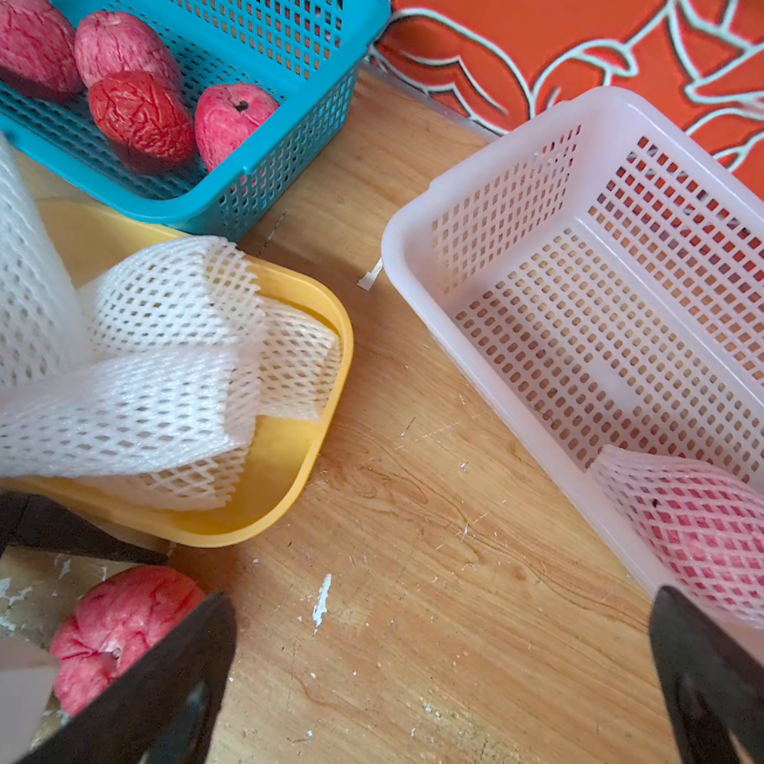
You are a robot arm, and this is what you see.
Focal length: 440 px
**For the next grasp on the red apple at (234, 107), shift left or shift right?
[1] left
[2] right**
[1]

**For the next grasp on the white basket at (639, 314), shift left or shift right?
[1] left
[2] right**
[2]

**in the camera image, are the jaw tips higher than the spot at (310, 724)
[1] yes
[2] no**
[1]

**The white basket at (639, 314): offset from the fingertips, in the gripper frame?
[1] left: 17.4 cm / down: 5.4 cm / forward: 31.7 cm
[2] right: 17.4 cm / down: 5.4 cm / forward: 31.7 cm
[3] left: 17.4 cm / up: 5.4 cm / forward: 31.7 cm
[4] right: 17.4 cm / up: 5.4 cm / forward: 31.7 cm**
[2]

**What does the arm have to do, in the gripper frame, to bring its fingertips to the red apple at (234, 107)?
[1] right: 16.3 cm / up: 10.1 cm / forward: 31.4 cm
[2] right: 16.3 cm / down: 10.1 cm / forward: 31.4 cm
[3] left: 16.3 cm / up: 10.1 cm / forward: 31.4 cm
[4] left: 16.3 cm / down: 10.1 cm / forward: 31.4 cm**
[3]

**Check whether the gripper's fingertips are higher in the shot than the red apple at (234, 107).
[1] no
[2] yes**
[1]

